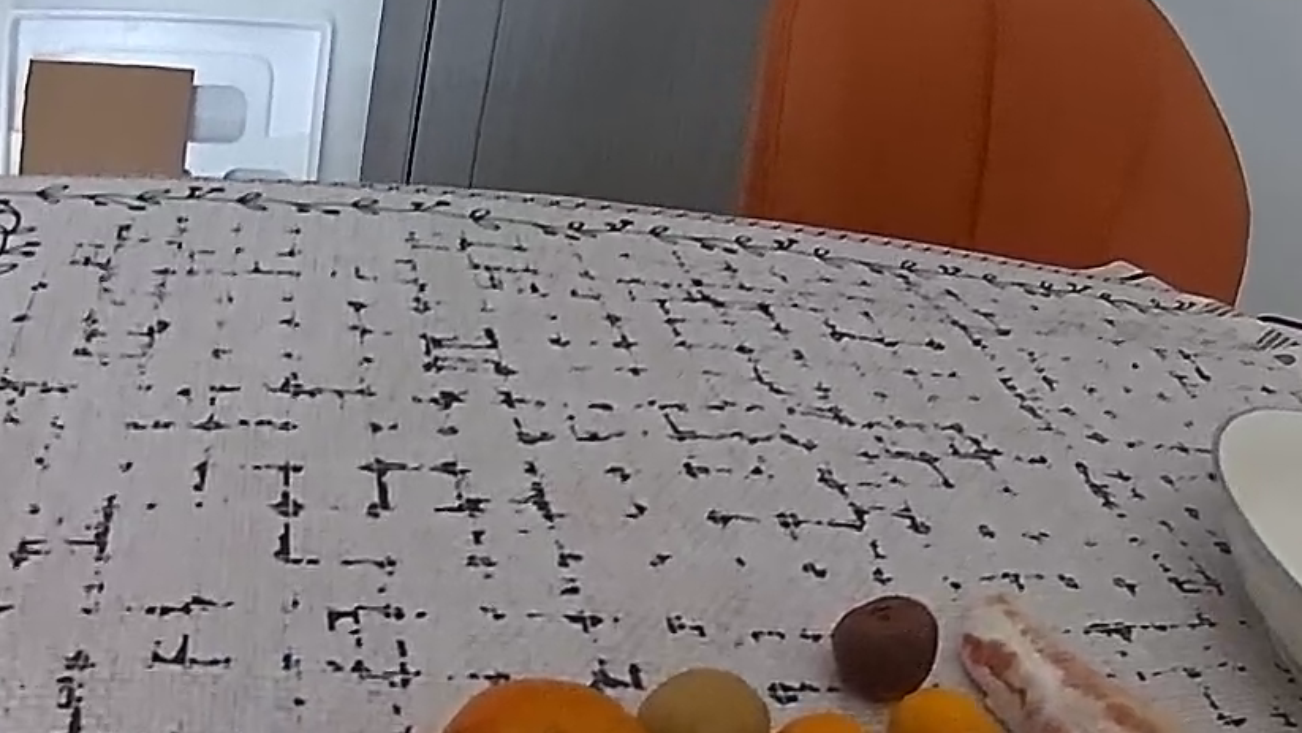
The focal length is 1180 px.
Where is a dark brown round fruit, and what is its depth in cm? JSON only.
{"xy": [880, 643], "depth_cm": 26.3}
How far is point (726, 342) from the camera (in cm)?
40.9
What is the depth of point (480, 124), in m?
1.663
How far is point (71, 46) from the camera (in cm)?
145.4
